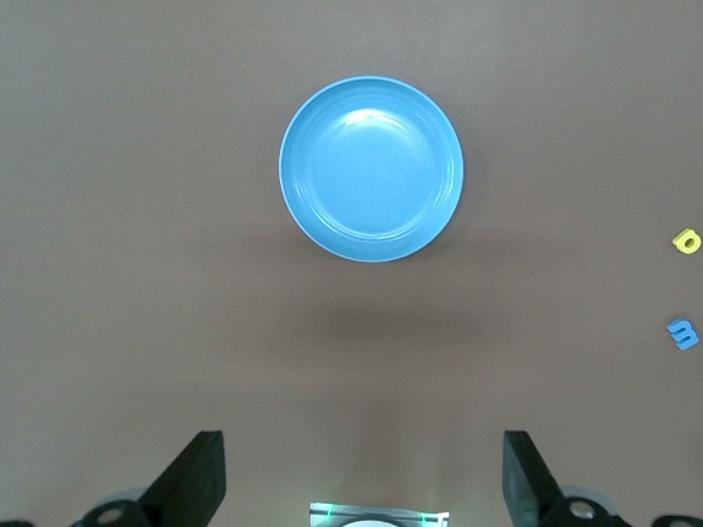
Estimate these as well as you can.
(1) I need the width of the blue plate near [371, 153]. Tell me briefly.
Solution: About 7.7 inches.
